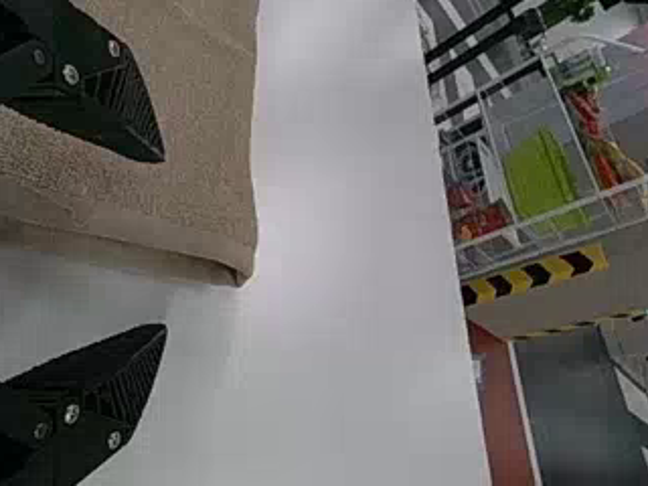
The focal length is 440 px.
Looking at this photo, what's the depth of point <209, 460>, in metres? The distance from the camera to point <209, 460> is 0.231 m.
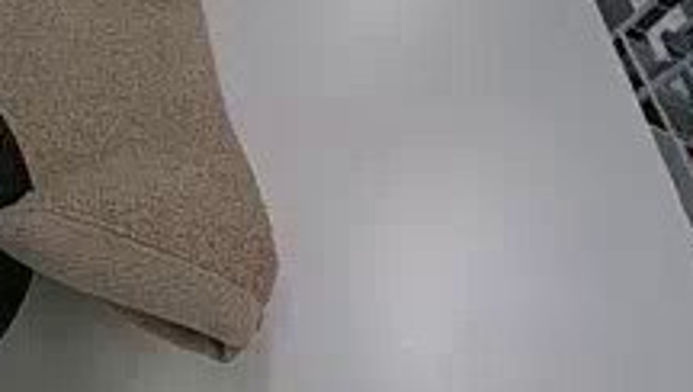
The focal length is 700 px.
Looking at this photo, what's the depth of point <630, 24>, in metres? The distance from the camera to point <630, 24> is 1.908 m.
